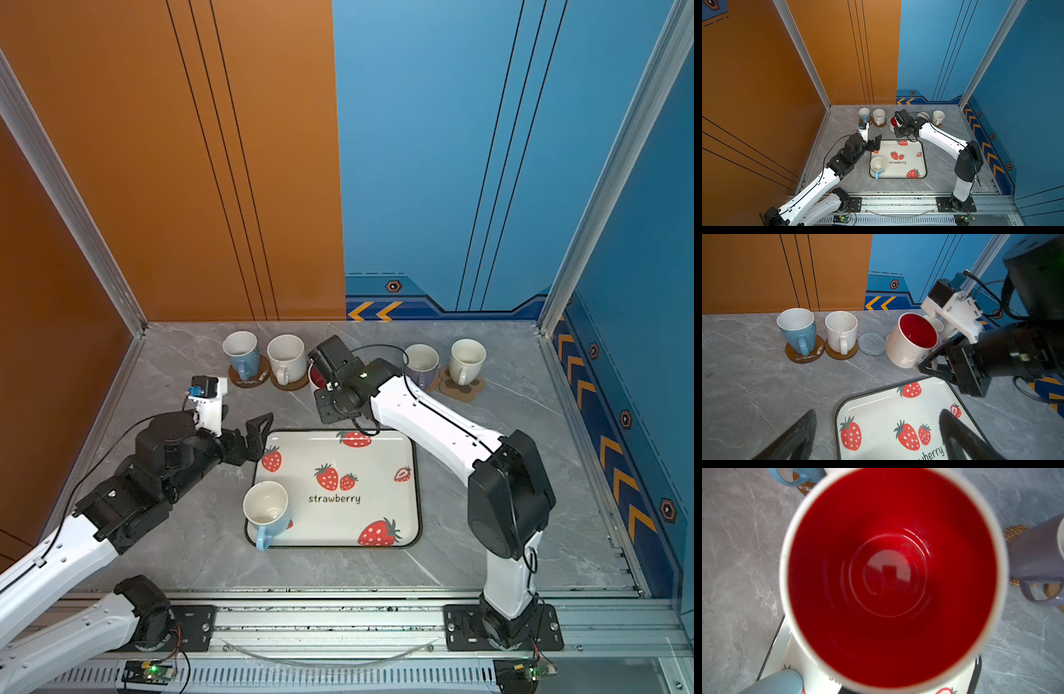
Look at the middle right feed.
Q: By how much, and which way, is the bare grey woven coaster seen at (872, 344) off to the side of the gripper (cm)?
A: About 2.0 cm to the left, I think.
Q: How far must you still advance to be level with the bare grey woven coaster seen at (872, 344) (cm)?
A: 35.9 cm or so.
